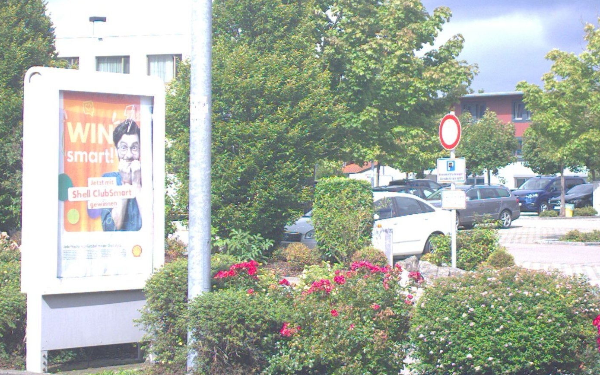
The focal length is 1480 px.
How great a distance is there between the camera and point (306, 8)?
27217 millimetres

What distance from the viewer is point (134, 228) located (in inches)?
537

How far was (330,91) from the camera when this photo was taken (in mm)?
26889

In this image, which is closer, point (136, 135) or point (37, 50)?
point (136, 135)

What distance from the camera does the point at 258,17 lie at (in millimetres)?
26994

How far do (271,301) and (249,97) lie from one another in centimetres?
1496

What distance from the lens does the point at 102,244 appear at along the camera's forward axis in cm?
1341

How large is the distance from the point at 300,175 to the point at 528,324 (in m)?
16.6

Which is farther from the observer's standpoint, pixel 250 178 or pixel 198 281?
pixel 250 178

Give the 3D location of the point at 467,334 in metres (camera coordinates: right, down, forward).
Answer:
(1.17, 1.01, 10.27)

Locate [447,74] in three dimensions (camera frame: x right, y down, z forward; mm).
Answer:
(3017, -2298, 30256)

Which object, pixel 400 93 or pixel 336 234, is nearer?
pixel 336 234

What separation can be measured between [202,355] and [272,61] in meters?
15.1

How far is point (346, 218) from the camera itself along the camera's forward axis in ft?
83.3

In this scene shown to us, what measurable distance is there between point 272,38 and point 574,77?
15438 mm

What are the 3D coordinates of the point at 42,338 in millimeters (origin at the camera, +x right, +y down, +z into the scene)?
(-2293, 1338, 13181)

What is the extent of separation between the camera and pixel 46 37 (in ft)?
111

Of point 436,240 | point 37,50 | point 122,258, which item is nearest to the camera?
point 122,258

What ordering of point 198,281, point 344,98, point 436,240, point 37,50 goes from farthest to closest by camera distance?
point 37,50
point 436,240
point 344,98
point 198,281

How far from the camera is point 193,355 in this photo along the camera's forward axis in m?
12.1

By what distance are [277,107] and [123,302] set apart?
13178 mm

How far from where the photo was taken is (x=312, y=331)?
11.7 metres

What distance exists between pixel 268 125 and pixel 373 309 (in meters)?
15.5
